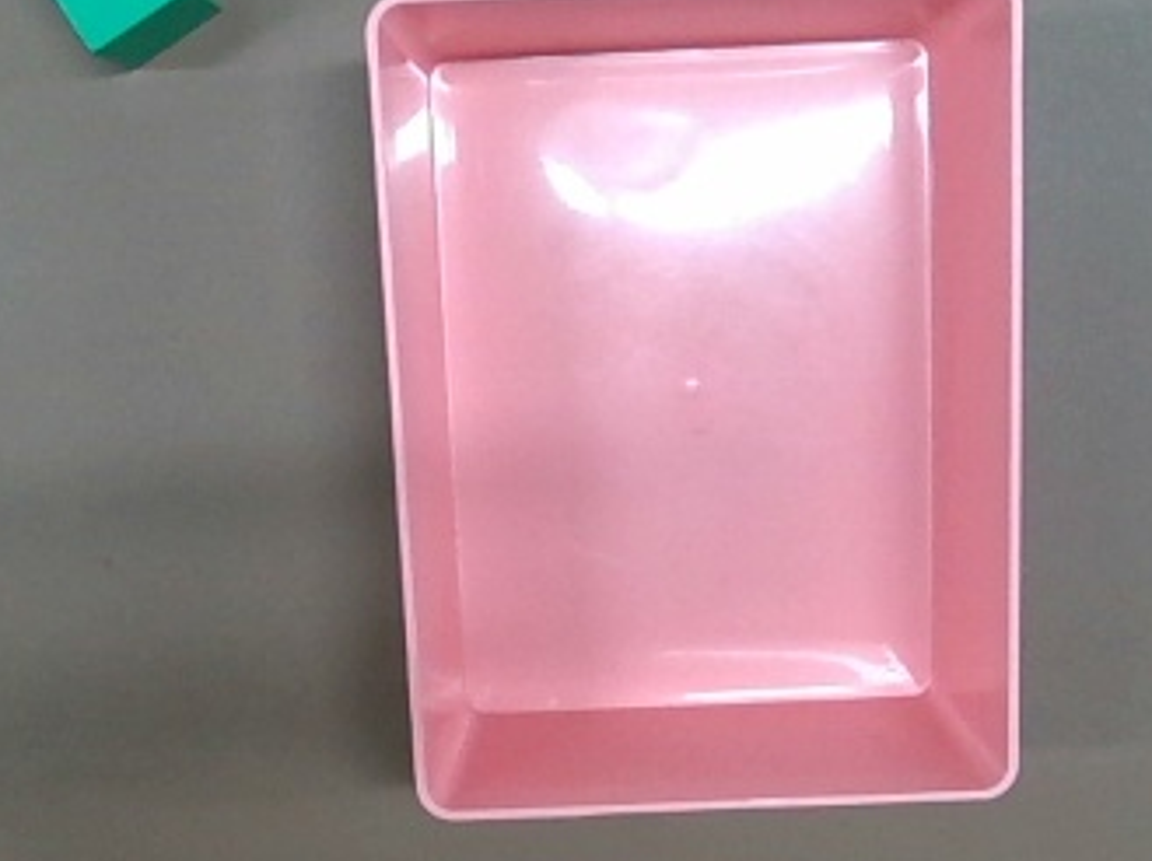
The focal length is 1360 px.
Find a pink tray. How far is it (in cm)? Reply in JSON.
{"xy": [702, 222], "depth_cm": 60.6}
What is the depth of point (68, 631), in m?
0.642
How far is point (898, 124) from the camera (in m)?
0.597
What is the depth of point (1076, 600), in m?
0.632
